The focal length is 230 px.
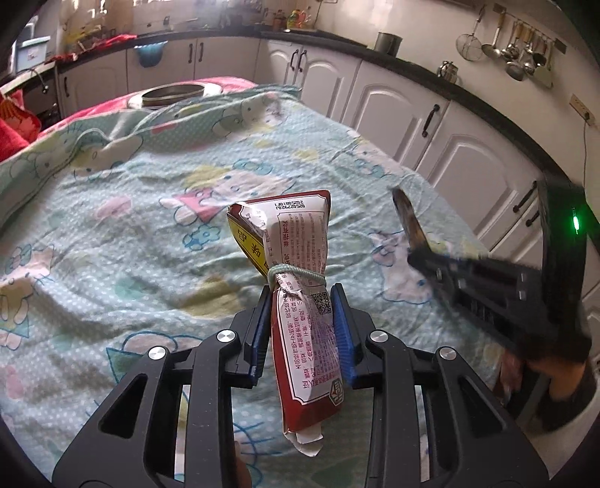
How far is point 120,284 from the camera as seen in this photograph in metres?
0.117

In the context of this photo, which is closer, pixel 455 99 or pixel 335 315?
pixel 335 315

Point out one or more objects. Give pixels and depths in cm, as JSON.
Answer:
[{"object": "light blue cartoon-print bedsheet", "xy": [113, 263], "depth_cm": 12.5}]

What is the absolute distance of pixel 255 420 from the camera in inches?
3.60

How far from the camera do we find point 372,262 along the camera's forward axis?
0.606 feet

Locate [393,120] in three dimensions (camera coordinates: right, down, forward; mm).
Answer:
(344, -432, 717)

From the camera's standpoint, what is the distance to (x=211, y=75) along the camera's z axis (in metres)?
1.078

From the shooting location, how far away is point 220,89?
0.376 meters

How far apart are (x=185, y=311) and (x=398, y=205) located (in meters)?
0.196

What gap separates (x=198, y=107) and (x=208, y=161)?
13.1cm

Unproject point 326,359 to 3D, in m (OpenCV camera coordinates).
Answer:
(0.011, 0.049, 0.085)

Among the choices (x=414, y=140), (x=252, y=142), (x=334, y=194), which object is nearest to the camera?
(x=334, y=194)

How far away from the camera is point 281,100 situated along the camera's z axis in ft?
1.245

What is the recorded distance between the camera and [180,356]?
70mm

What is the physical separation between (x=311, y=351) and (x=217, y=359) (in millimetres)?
36

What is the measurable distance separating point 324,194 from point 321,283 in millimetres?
49

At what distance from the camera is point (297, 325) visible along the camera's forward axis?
3.35 inches

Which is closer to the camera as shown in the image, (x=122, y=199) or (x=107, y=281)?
(x=107, y=281)
